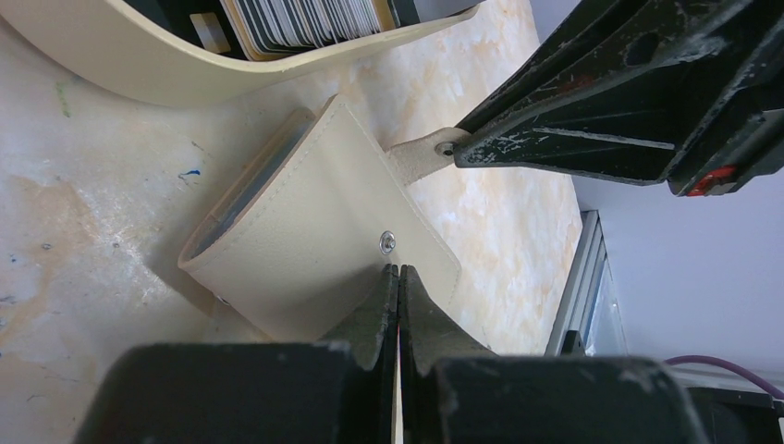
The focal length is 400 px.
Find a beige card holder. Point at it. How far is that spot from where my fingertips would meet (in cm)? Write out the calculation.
Where the fingertips would meet: pixel (398, 274), depth ≈ 14.9 cm
Beige card holder: pixel (281, 250), depth ≈ 11.6 cm
Forward = object depth - fingertip depth = 11.6 - 14.9 = -3.3 cm
Right of the fingertips ≈ -3.4 cm
Down from the fingertips ≈ -1.1 cm
Total distance = √(forward² + right² + down²) = √((-3.3)² + (-3.4)² + (-1.1)²) = 4.9 cm
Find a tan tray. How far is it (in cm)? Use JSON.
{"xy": [93, 34], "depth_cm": 7.6}
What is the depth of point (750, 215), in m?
0.468
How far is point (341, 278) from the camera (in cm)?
13.3
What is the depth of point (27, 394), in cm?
8.7
